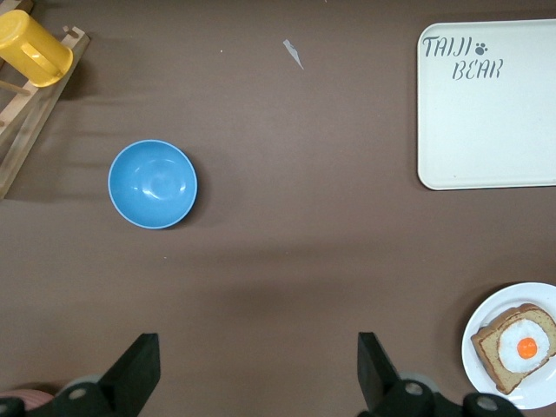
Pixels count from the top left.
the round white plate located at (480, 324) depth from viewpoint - 22.2 in
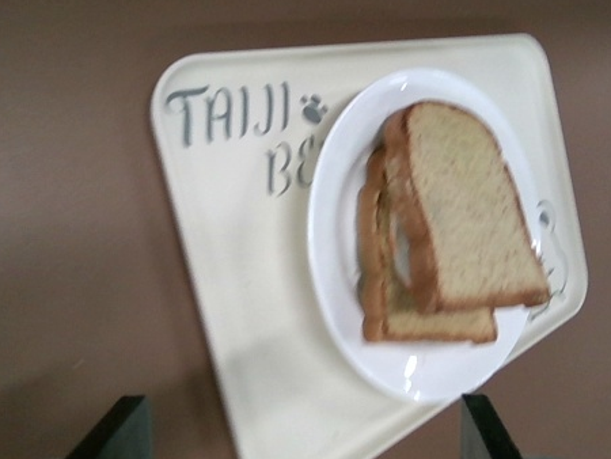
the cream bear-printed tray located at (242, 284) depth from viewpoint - 12.1 in
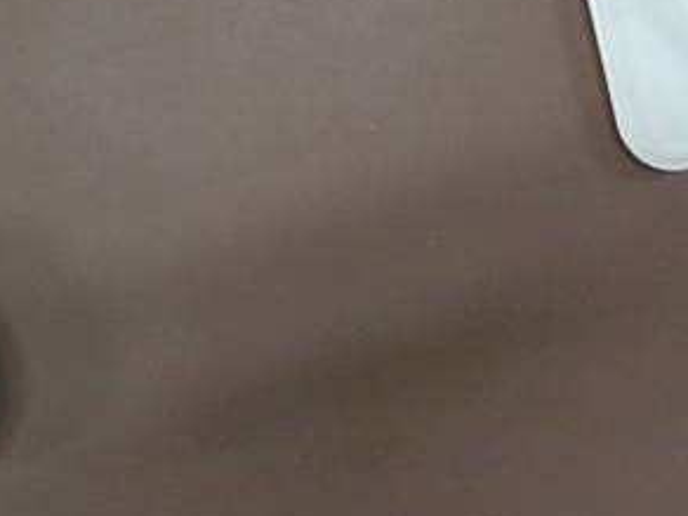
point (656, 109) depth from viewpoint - 19.2 in
